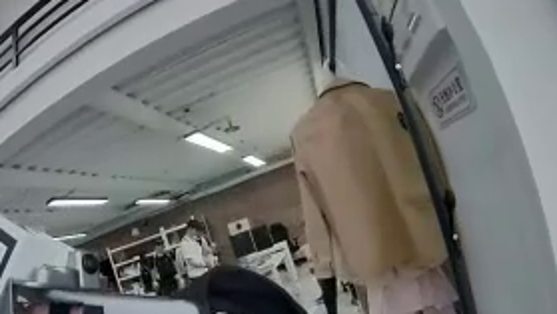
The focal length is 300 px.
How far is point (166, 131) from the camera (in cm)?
361.4
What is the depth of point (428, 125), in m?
1.014
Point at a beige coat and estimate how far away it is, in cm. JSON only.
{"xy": [366, 199], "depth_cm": 106.2}
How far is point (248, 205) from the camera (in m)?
5.613
